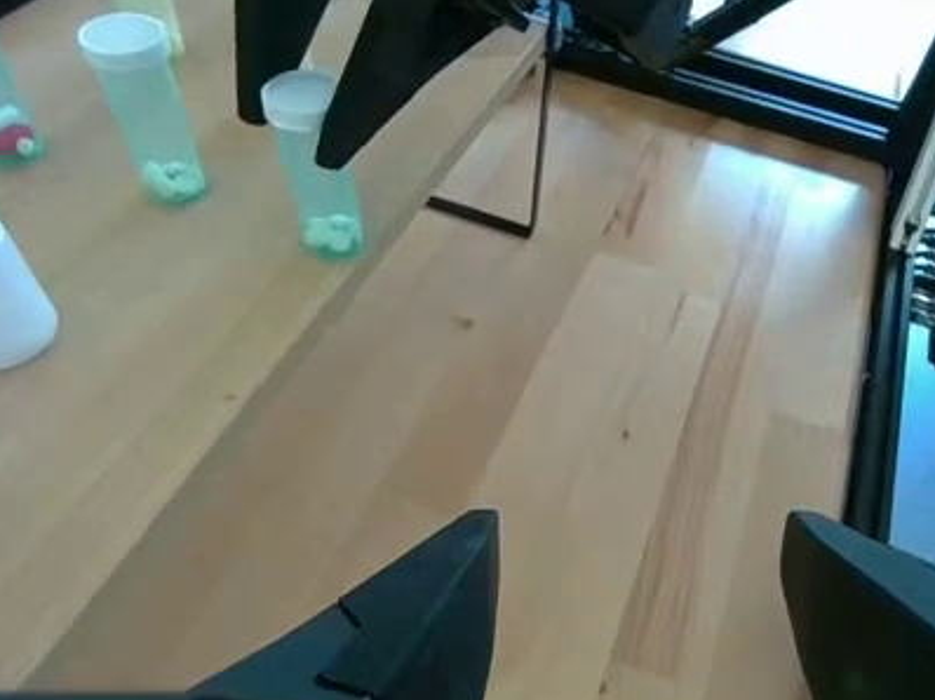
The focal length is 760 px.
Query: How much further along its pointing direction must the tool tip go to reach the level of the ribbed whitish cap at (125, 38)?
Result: The ribbed whitish cap at (125, 38) is 18.0 centimeters ahead.
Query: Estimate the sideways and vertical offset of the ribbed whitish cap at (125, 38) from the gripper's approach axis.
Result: To line the gripper up with the ribbed whitish cap at (125, 38) in its own frame, it should move 15.7 centimeters to the left and 9.1 centimeters up.
